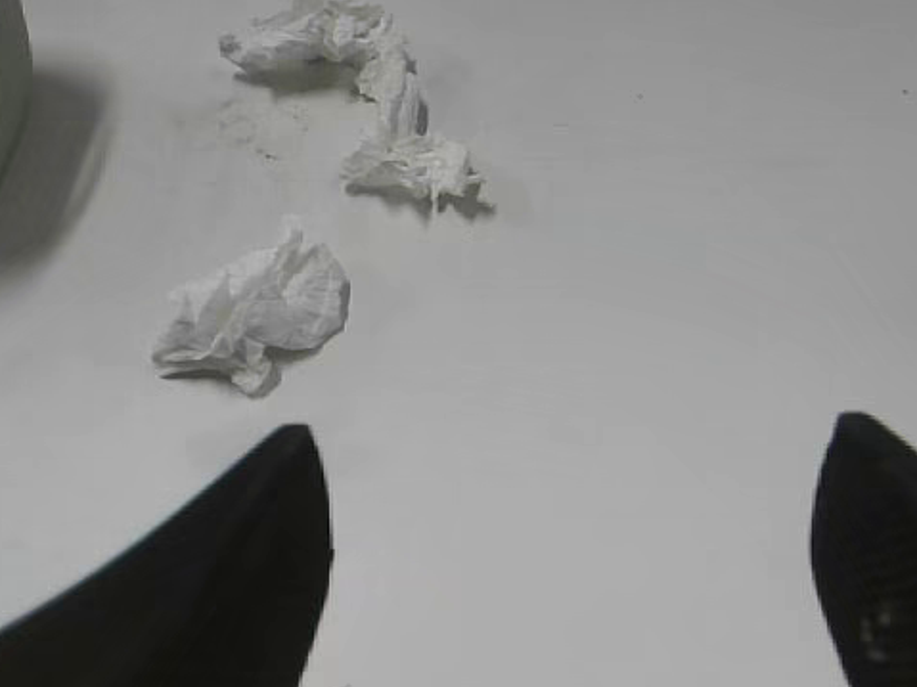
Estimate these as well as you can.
- Before the grasp: does the separate wad located at x=253, y=307 fit within a 7.7 centimeters grip aperture? (Y/N)
- Y
- Give me the longest visible dimension of the separate wad located at x=253, y=307. Reply in plain English.
- The span of the separate wad located at x=253, y=307 along its longest direction is 7.8 centimeters.
- Which one's further back, the separate wad located at x=253, y=307 or the long strung-out wad located at x=391, y=83? Reply in plain English.
- Ranking the separate wad located at x=253, y=307 and the long strung-out wad located at x=391, y=83 by depth, the farther comes out as the long strung-out wad.
